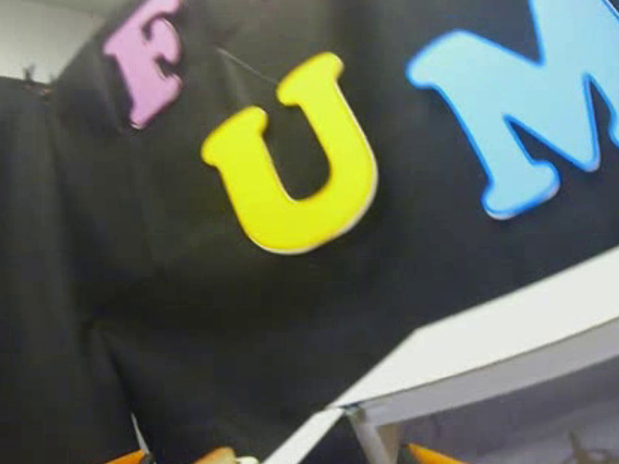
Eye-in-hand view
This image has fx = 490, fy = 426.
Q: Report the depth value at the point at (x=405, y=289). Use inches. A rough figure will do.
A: 28 inches
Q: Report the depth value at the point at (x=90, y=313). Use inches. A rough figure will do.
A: 39 inches
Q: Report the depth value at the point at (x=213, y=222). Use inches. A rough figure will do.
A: 34 inches
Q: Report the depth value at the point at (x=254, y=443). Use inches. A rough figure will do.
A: 33 inches
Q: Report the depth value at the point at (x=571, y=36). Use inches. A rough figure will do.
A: 22 inches
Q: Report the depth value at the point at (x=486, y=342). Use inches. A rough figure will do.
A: 15 inches
